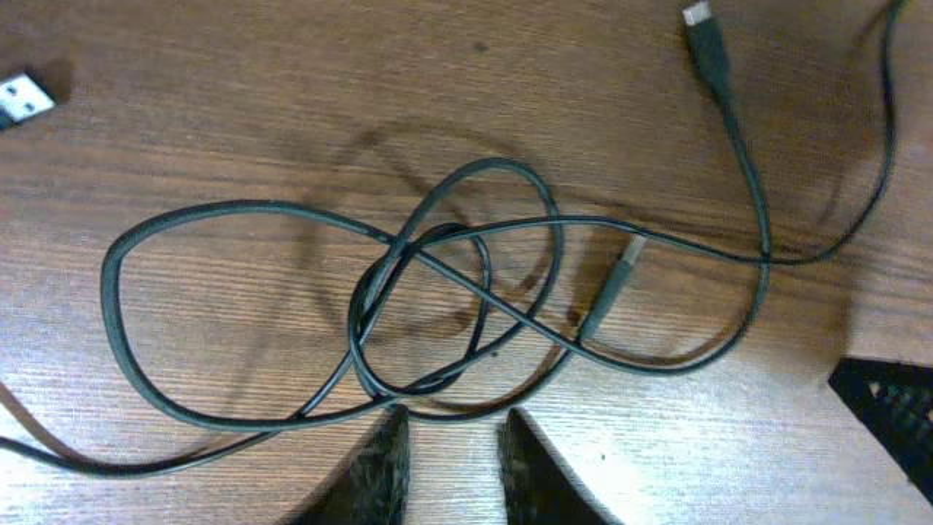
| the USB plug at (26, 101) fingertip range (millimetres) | 175 |
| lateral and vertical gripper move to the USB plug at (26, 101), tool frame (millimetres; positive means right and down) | (-142, -52) |
